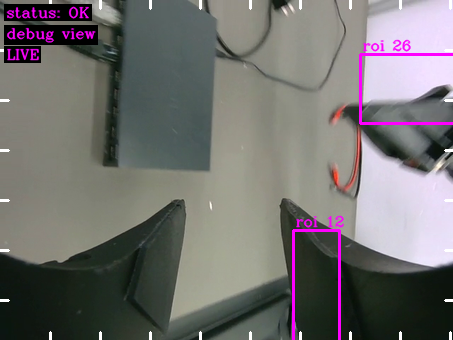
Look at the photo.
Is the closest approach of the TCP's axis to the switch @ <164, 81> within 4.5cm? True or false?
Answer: False.
